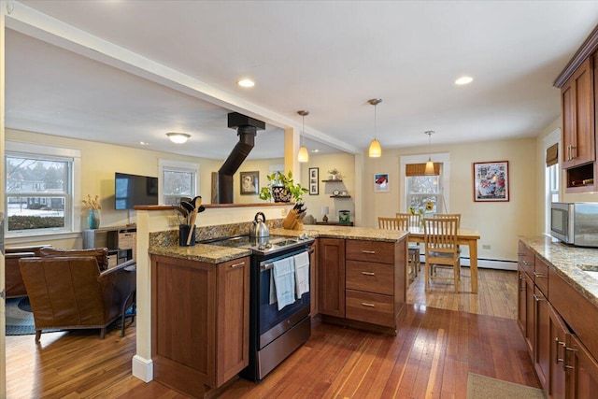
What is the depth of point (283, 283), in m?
2.258
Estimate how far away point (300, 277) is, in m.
2.477
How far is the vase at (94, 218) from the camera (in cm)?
510.2
